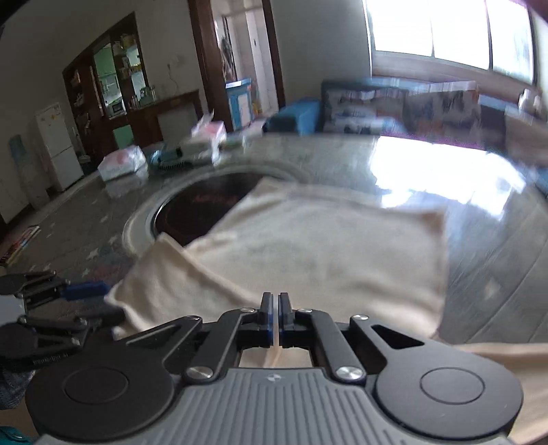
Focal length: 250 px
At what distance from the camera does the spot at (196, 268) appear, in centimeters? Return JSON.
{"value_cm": 25.0}

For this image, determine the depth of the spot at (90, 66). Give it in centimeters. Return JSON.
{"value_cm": 251.9}

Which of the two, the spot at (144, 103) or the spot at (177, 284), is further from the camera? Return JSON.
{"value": "spot at (144, 103)"}

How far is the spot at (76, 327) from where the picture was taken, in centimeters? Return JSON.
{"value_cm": 15.9}

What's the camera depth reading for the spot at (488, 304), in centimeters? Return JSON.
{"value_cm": 17.4}

